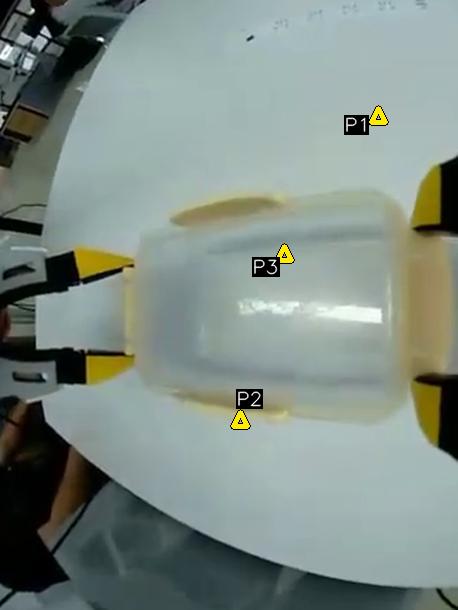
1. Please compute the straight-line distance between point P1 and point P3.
0.14 meters.
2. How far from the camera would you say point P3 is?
0.21 meters.
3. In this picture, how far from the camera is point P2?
0.23 meters.
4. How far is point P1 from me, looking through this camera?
0.17 meters.
